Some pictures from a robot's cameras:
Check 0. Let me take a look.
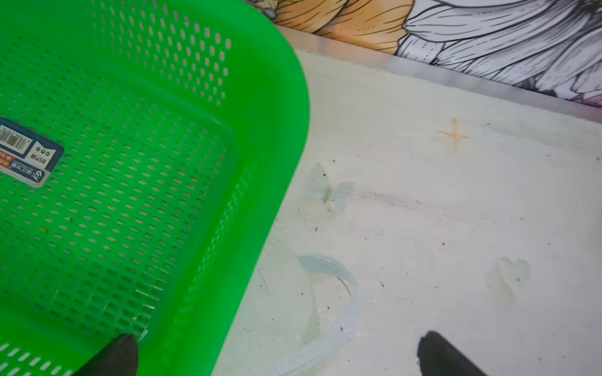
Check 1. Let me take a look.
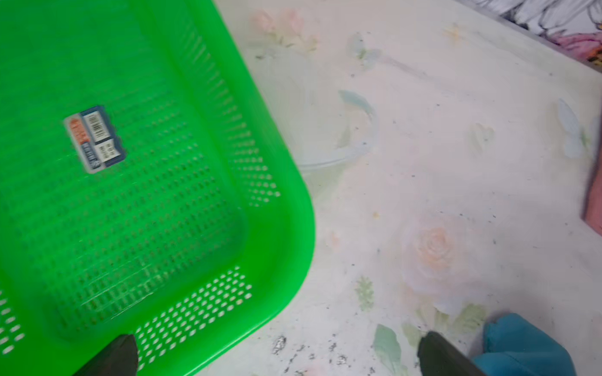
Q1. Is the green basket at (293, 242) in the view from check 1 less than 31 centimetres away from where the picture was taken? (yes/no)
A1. yes

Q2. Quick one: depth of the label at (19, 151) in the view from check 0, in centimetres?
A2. Somewhere near 21.1 centimetres.

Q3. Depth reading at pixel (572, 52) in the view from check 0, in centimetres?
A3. I'd estimate 30.7 centimetres.

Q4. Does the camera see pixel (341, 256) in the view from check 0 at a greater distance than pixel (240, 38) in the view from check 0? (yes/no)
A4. yes

